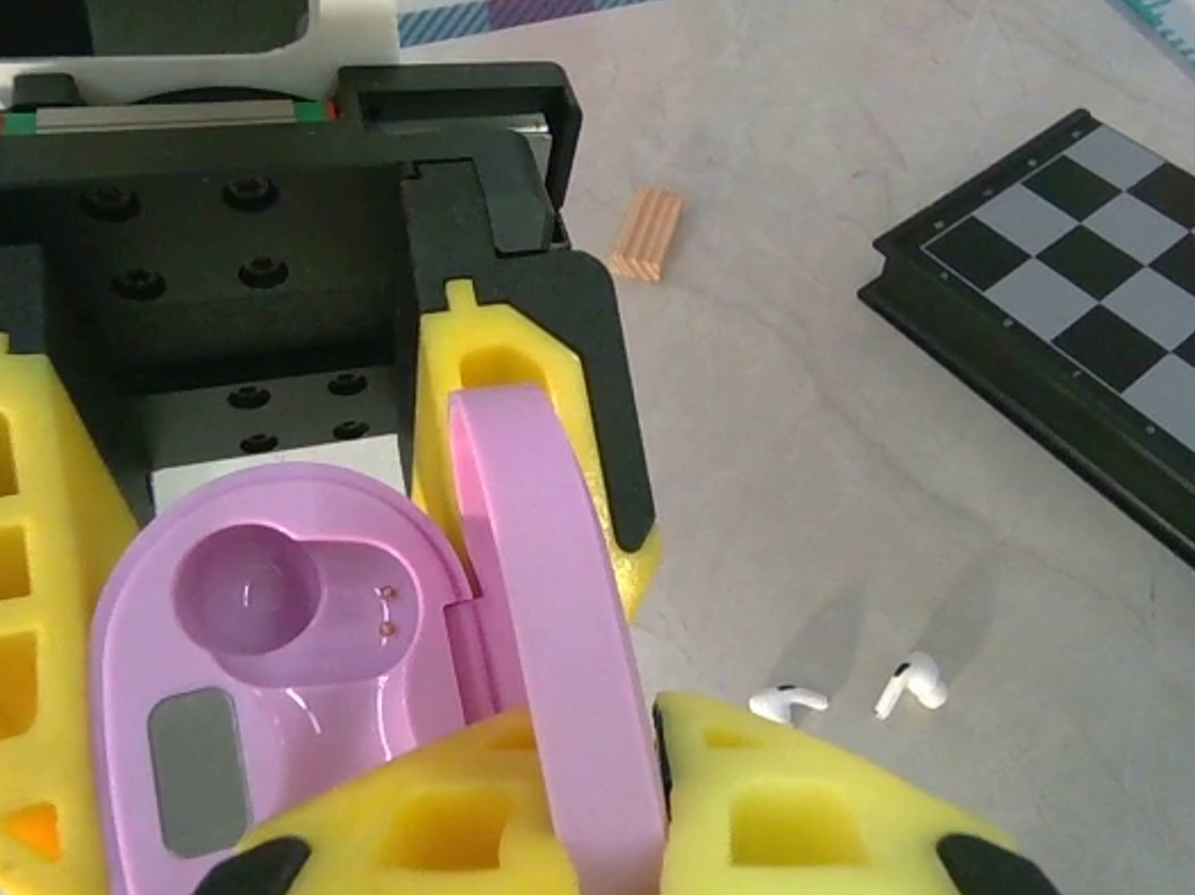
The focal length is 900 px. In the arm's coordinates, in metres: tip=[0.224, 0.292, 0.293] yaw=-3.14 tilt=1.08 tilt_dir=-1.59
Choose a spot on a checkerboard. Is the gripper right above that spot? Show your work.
Checkerboard: at (1164, 360)
Spot straight below the gripper: (621, 744)
Error right in the image ≈ 0.267 m
Error up in the image ≈ 0.238 m
Image right, in the arm's axes = (cos(yaw), sin(yaw)) = (cos(-3.14), sin(-3.14)) = (-1.000, -0.002)
Image up, in the arm's axes = (-sin(yaw), cos(yaw)) = (0.002, -1.000)
Move = error right × image right + error up × image up = 0.267 × (-1.000, -0.002) + 0.238 × (0.002, -1.000) = (-0.267, -0.239) m
New position = tip + move = (0.224, 0.292) + (-0.267, -0.239) = (-0.043, 0.053) m
Length of the move = √((-0.267)² + (-0.239)²) = 0.358 m
Lined up (within 0.02 m)? 0.358 ≥ 0.02, so no
